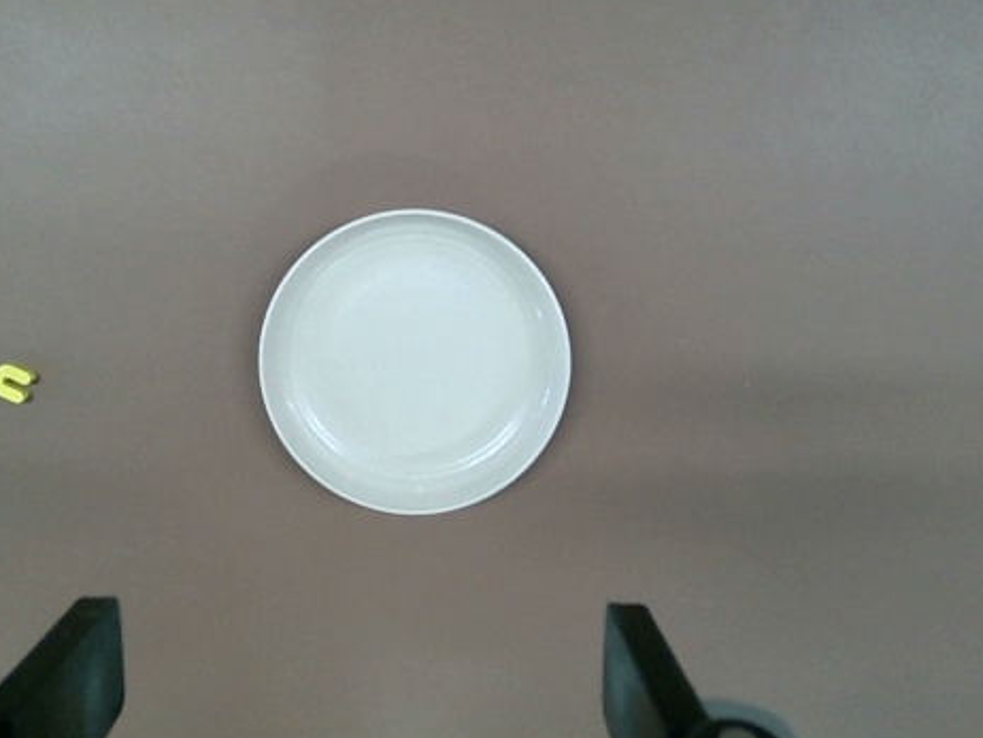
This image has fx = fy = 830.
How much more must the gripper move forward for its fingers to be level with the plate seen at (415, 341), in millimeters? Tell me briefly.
Approximately 379 millimeters.

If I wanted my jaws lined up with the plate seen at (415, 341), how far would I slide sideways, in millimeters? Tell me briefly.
9 millimeters to the right to line up with the plate seen at (415, 341).

